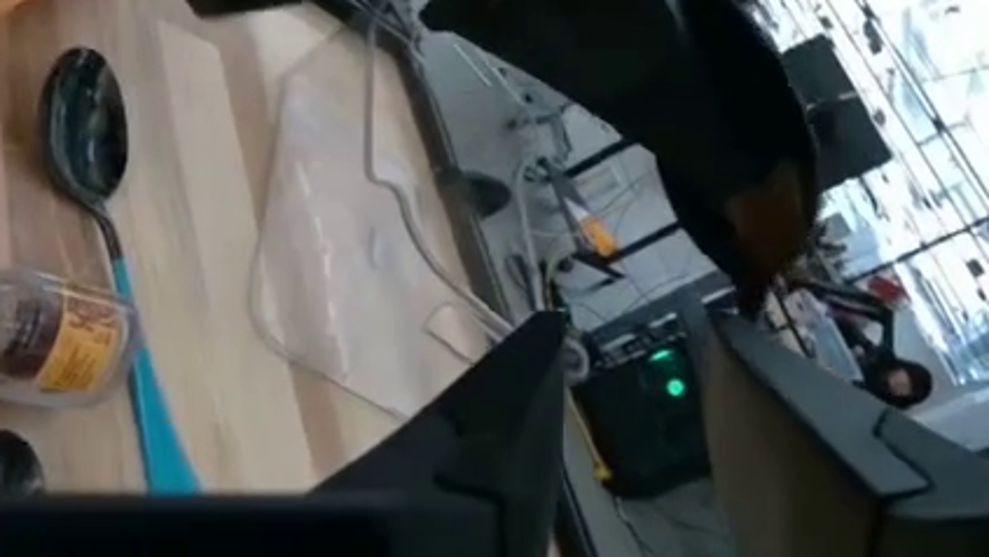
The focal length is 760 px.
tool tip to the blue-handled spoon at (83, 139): 11.7 inches
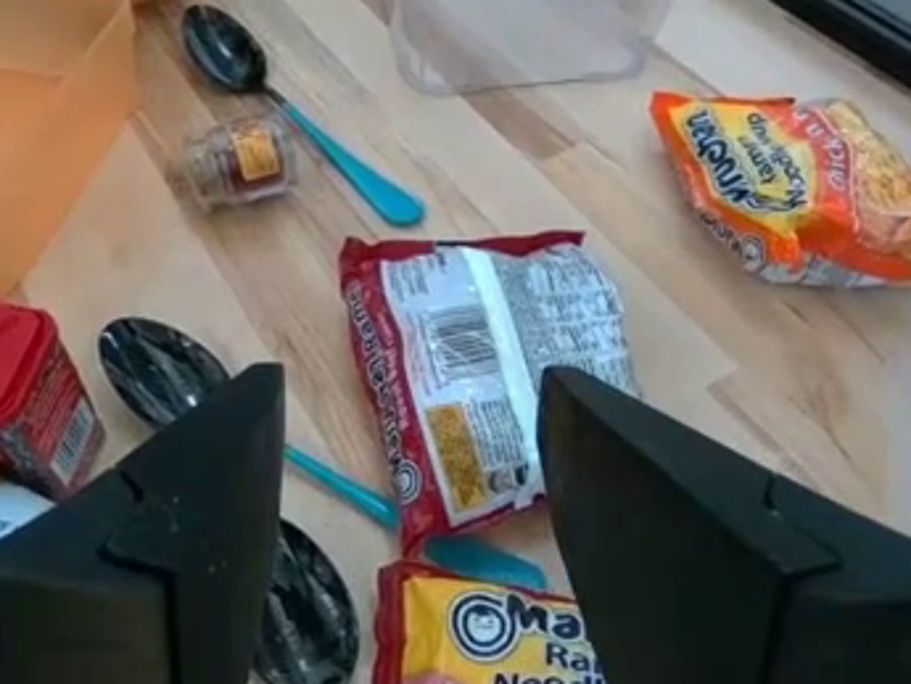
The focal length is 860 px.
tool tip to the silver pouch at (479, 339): 9.2 inches
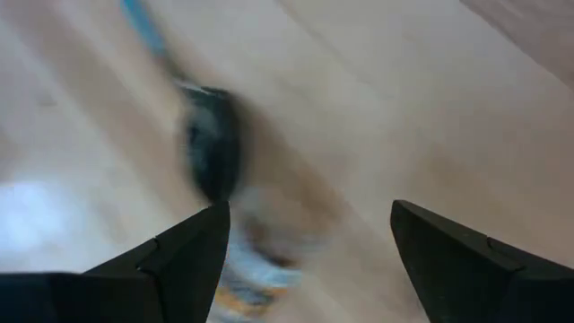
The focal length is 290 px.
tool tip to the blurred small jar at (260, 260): 2.3 inches
